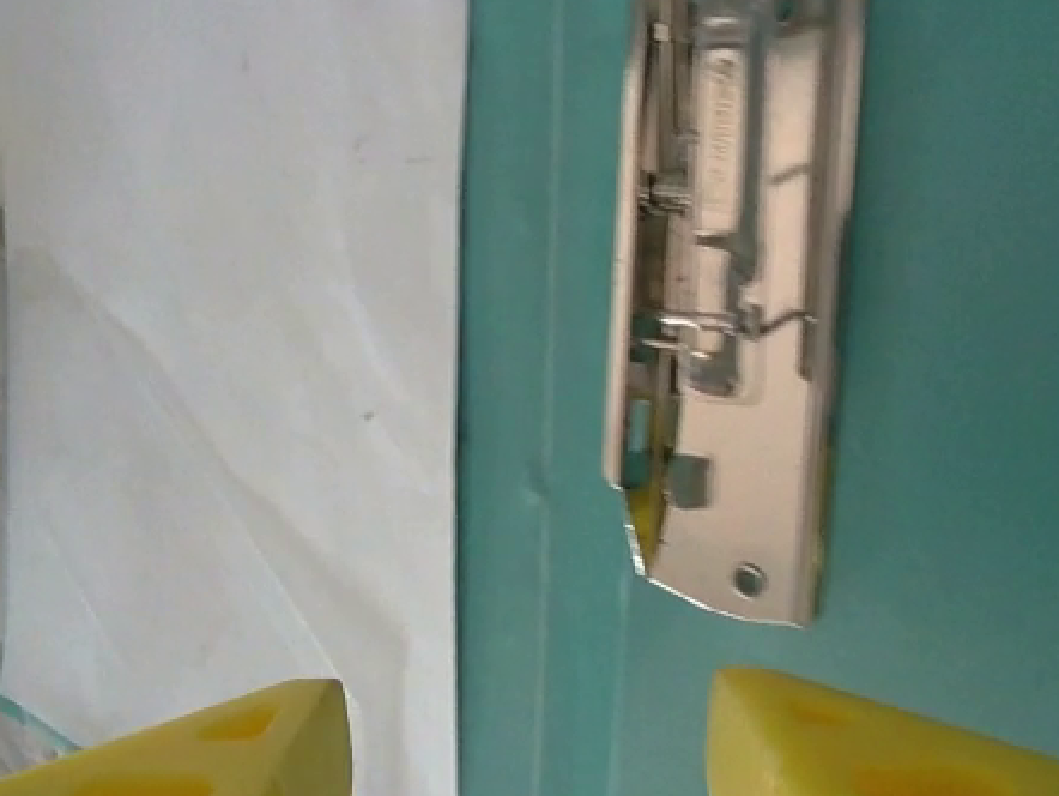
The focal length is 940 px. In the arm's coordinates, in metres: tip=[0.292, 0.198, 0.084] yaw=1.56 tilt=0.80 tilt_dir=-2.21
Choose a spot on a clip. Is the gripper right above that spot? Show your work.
Clip: pixel (743, 365)
Where the gripper would land: (795, 587)
Offset right in the picture: about -0.006 m
Offset up in the picture: about 0.034 m
Picture right, in the arm's axes = (cos(yaw), sin(yaw)) = (cos(1.56), sin(1.56)) = (0.011, 1.000)
Picture up, in the arm's axes = (-sin(yaw), cos(yaw)) = (-1.000, 0.011)
Move = offset right * picture right + offset up * picture up = -0.006 * (0.011, 1.000) + 0.034 * (-1.000, 0.011) = (-0.034, -0.006) m
Target = tip + move = (0.292, 0.198) + (-0.034, -0.006) = (0.258, 0.192) m
Length of the move = sqrt((-0.034)^2 + (-0.006)^2) = 0.035 m
Lined up (within 0.02 m)? 0.035 >= 0.02, so no
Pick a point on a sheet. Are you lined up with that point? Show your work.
Sheet: pixel (231, 267)
Where the gripper would land: (795, 587)
Offset right in the picture: about -0.145 m
Offset up in the picture: about 0.059 m
Picture right, in the arm's axes = (cos(yaw), sin(yaw)) = (cos(1.56), sin(1.56)) = (0.011, 1.000)
Picture up, in the arm's axes = (-sin(yaw), cos(yaw)) = (-1.000, 0.011)
Move = offset right * picture right + offset up * picture up = -0.145 * (0.011, 1.000) + 0.059 * (-1.000, 0.011) = (-0.061, -0.144) m
Target = tip + move = (0.292, 0.198) + (-0.061, -0.144) = (0.231, 0.054) m
Length of the move = sqrt((-0.061)^2 + (-0.144)^2) = 0.156 m
Lined up (within 0.02 m)? 0.156 >= 0.02, so no
